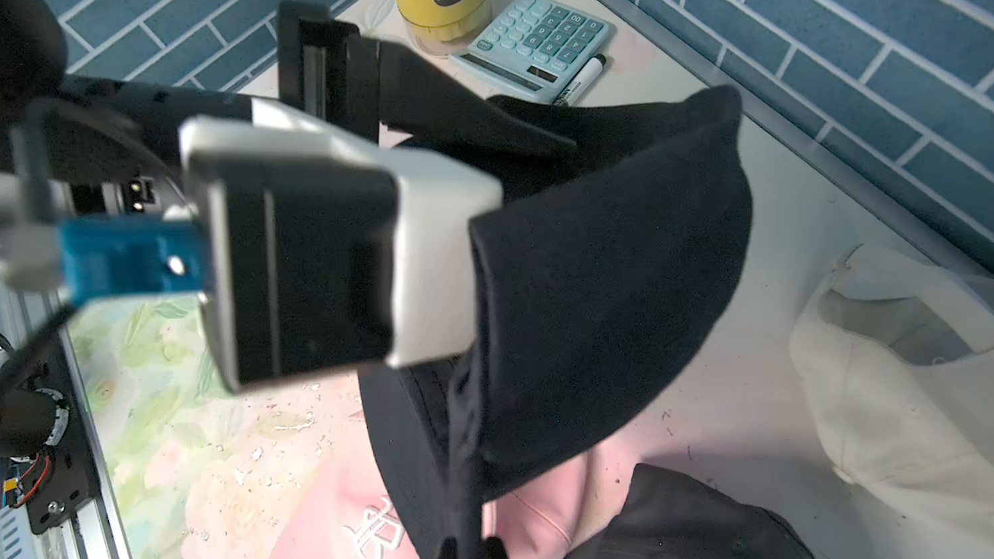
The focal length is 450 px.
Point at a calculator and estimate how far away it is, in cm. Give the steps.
Position in the image: (535, 46)
Edges: (496, 86), (568, 6)
Span in the image = sqrt((568 - 496)^2 + (86 - 6)^2) = 108 px
Physical span ≈ 12.2 cm
Distance from the camera = focal length * physical span / span in the image = 450 * 12.2 / 108 = 50.8 cm
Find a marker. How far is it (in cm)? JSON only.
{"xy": [584, 77], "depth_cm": 47.3}
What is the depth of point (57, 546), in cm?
44.5
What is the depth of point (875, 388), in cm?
28.3
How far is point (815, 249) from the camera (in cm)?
39.6
